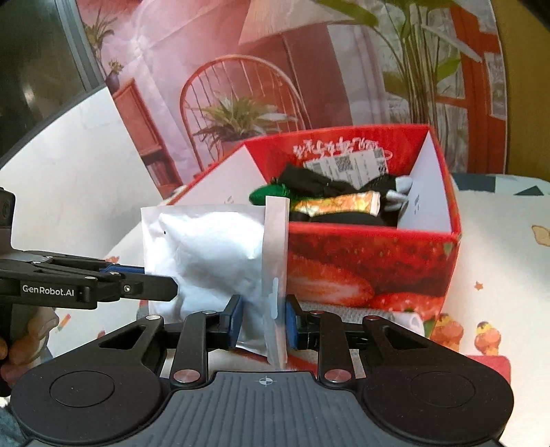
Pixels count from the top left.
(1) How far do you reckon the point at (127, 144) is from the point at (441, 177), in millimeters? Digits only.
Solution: 1295
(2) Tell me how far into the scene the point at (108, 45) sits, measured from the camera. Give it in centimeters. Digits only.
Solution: 62.9
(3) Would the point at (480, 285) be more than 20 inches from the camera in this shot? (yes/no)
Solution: No
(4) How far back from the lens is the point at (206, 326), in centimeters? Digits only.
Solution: 8.9
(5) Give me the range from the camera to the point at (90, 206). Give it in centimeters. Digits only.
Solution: 111.0
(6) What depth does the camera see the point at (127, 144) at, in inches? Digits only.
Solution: 42.7
